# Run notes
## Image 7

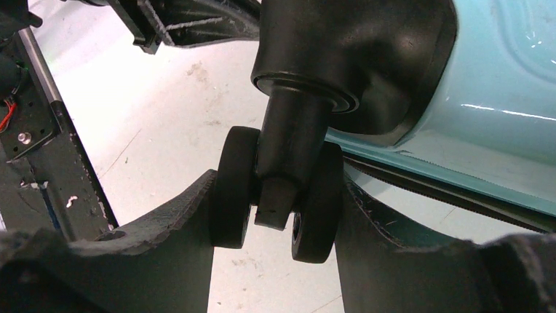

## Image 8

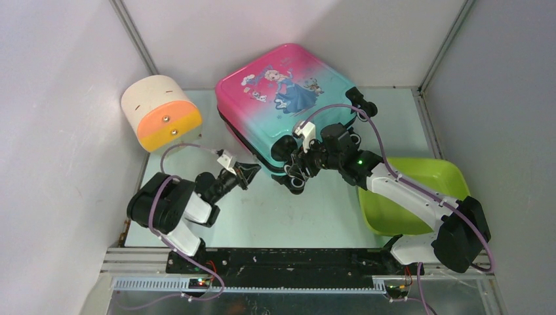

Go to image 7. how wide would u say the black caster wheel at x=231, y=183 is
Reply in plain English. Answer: Around 16 millimetres across.
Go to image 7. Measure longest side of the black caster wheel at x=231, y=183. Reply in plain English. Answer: That's around 48 millimetres.
